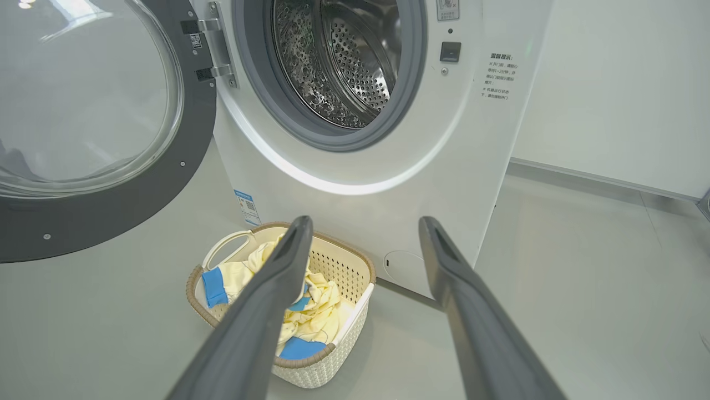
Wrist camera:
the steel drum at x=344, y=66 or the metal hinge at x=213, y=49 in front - The metal hinge
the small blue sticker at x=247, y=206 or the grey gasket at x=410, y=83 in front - The grey gasket
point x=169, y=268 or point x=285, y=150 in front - Point x=285, y=150
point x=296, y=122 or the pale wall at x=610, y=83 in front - Point x=296, y=122
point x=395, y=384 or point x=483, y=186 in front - Point x=483, y=186
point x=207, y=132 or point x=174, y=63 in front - Point x=174, y=63
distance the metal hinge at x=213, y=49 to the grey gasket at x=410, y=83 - 35.0 cm
